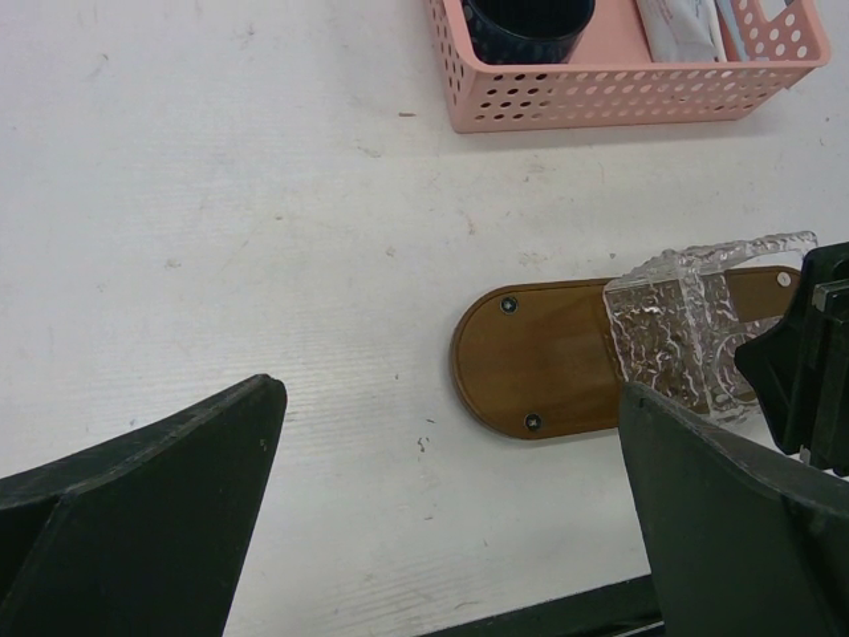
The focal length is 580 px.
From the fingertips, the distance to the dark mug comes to 31 cm.
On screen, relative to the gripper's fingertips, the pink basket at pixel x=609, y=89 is higher.
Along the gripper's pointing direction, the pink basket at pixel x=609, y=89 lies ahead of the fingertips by 30 cm.
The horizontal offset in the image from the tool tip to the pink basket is 10 cm to the right.
